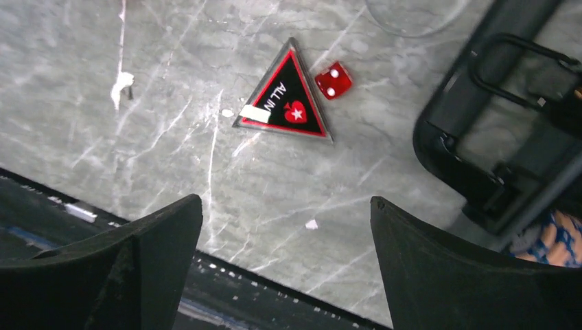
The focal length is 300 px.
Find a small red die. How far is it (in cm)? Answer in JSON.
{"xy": [332, 79], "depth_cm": 18.0}
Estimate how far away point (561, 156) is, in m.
0.142
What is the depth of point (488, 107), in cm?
17.8
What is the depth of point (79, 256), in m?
0.069
